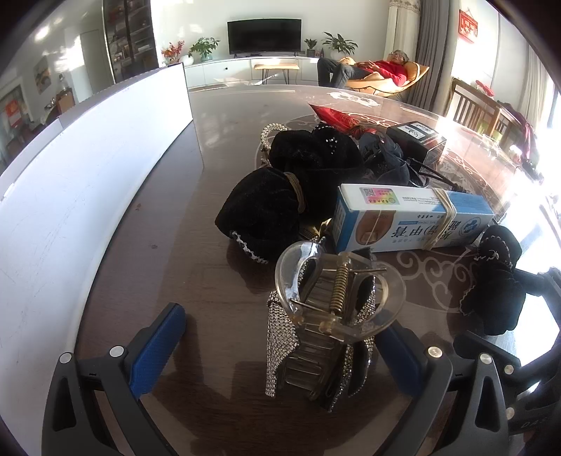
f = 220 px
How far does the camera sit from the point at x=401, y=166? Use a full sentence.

The point at x=401, y=166 lies at roughly 13.2cm from the camera.

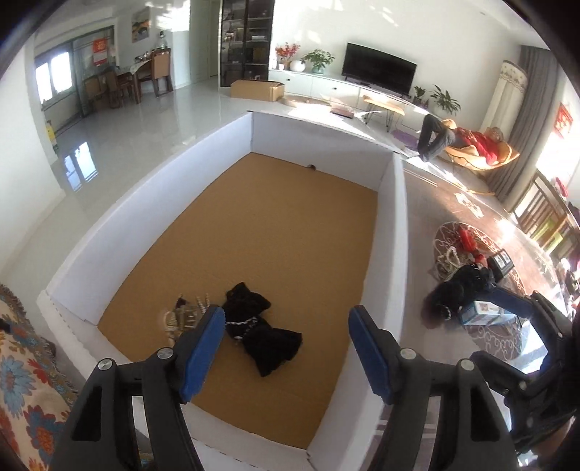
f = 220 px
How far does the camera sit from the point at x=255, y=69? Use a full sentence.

The point at x=255, y=69 lies at roughly 227.9cm from the camera.

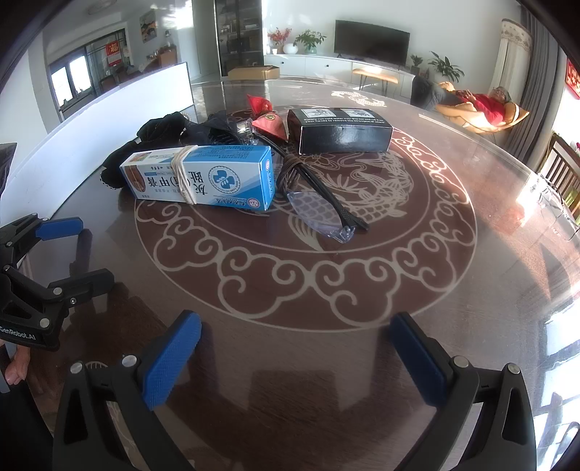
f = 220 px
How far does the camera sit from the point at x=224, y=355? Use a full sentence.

The point at x=224, y=355 lies at roughly 10.4cm from the camera.

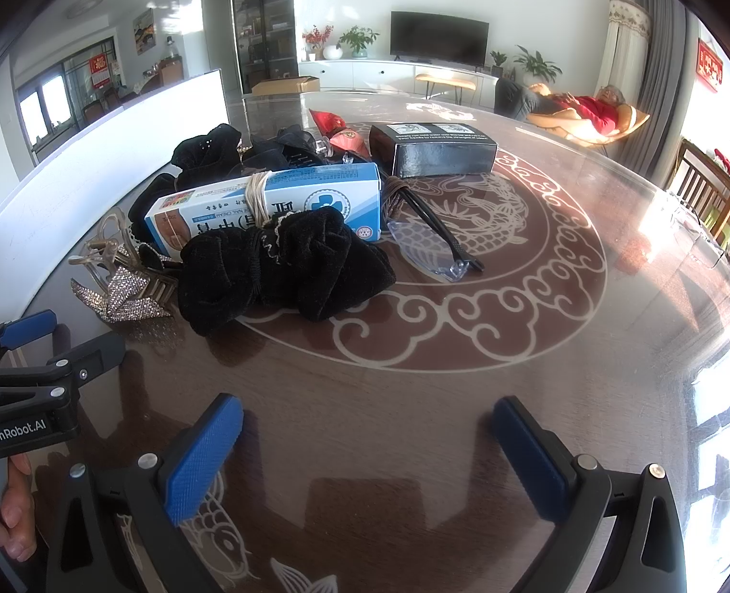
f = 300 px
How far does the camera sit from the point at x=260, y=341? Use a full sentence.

The point at x=260, y=341 lies at roughly 13.4cm from the camera.

